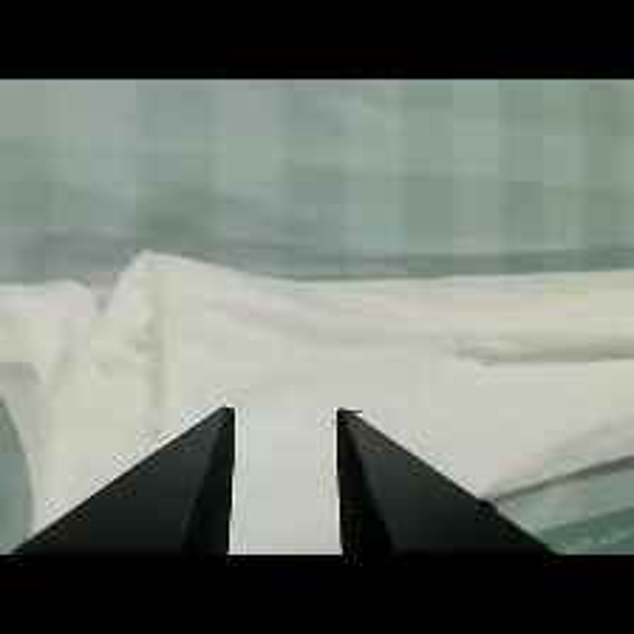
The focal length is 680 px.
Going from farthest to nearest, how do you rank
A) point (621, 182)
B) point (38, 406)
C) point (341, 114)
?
point (621, 182) → point (341, 114) → point (38, 406)

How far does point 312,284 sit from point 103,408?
0.123 metres

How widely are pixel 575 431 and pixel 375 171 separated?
223mm

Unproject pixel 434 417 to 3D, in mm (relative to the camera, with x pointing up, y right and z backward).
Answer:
(-52, 81, -394)

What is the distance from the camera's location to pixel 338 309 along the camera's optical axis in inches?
14.31

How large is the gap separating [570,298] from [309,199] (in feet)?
0.654

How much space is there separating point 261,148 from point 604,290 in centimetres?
26.2

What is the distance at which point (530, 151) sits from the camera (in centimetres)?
43.9

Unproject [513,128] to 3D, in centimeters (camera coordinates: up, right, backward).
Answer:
(12.7, 13.9, -43.3)

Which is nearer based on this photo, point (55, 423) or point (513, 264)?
point (55, 423)

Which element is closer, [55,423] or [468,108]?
[55,423]

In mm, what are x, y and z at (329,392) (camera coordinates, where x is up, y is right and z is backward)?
(-34, 18, -361)

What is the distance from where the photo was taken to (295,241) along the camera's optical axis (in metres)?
0.353

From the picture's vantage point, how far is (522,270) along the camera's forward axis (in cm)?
42.7

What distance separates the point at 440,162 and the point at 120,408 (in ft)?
0.763

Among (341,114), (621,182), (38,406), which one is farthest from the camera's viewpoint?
(621,182)

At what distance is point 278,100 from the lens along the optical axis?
1.161 ft

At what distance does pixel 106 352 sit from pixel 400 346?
0.535ft

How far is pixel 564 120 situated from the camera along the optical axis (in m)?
0.457

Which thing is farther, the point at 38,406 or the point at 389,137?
the point at 389,137

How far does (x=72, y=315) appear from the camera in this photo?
29.9 cm

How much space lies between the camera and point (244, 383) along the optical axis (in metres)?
0.338

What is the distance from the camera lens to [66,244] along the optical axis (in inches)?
11.80
